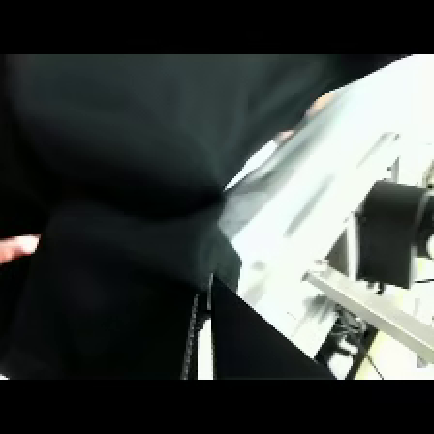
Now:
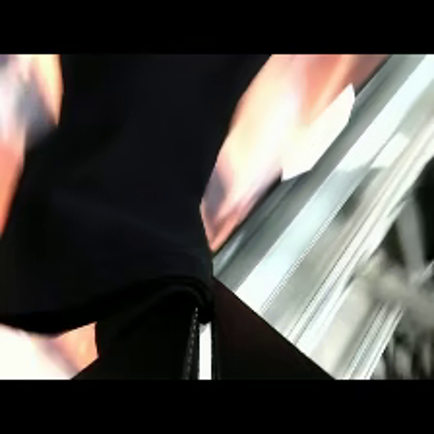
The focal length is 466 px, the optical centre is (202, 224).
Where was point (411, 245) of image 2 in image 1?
[353, 257]
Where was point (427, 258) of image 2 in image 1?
[363, 272]
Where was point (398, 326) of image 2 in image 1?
[328, 332]
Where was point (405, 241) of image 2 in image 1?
[350, 252]
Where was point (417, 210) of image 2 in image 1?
[366, 224]
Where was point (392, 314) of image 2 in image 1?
[325, 320]
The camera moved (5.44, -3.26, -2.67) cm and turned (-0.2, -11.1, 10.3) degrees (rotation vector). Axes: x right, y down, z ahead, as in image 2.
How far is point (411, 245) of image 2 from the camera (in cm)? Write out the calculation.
Match in image 1: (353, 257)
Lens distortion: small
Corrected for the turn = (353, 257) rotated by (0.2, 11.1, -10.3) degrees = (464, 220)
Parallax in x = 464 − 411 = 53 px
Pixels from centre = 464 − 202 = 262 px
Depth = (focal length × move right − pixels from centre × move ahead) / parallax = (466 × 5.44 − 262 × (-2.67)) / 53 = (2535.04 − (-699.54)) / 53 = 3234.58 / 53 = 61.0 cm
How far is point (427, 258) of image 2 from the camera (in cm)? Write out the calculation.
Match in image 1: (363, 272)
Lens distortion: small
Corrected for the turn = (363, 272) rotated by (0.2, 11.1, -10.3) degrees = (479, 234)
Parallax in x = 479 − 427 = 52 px
Pixels from centre = 479 − 202 = 277 px
Depth = (focal length × move right − pixels from centre × move ahead) / parallax = (466 × 5.44 − 277 × (-2.67)) / 52 = (2535.04 − (-739.59)) / 52 = 3274.63 / 52 = 63.0 cm
